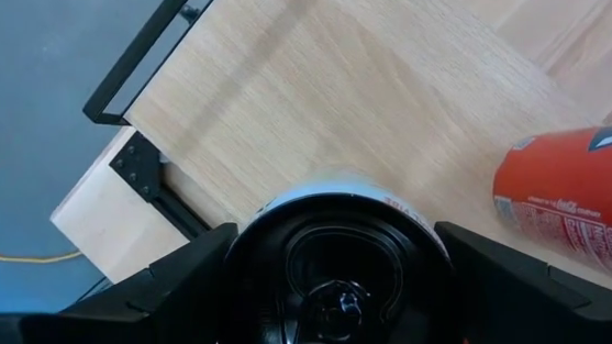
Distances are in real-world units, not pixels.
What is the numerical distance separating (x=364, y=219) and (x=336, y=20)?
0.179 m

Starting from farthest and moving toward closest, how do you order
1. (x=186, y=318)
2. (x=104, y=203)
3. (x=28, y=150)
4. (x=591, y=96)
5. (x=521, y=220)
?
(x=28, y=150) > (x=104, y=203) > (x=591, y=96) > (x=521, y=220) > (x=186, y=318)

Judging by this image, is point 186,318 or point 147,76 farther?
point 147,76

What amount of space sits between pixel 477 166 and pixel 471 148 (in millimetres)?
11

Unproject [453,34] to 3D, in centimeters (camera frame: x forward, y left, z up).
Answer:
(21.7, -9.0, 8.4)

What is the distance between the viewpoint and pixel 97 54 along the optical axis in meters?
1.314

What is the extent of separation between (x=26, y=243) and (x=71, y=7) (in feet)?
3.069

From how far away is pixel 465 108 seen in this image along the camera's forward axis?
21.8 centimetres

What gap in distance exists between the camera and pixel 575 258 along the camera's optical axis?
0.497 ft

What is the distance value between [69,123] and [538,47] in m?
1.509

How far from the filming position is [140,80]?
8.95 inches

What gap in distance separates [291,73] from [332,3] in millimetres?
50

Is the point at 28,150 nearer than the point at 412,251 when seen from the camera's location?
No

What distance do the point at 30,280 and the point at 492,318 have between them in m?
1.818

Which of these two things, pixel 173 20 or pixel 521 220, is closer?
pixel 521 220

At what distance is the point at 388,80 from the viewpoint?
0.223 m

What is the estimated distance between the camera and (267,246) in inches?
3.31

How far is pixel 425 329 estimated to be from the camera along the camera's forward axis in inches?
3.25

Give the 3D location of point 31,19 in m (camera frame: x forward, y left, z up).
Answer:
(1.335, 1.033, 0.574)

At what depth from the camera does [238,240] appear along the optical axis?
0.085 metres

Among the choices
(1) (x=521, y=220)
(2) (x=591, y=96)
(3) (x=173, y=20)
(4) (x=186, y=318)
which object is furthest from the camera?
(2) (x=591, y=96)

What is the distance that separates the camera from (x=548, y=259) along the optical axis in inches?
8.56

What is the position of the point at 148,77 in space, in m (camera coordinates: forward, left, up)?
(0.234, 0.103, 0.062)
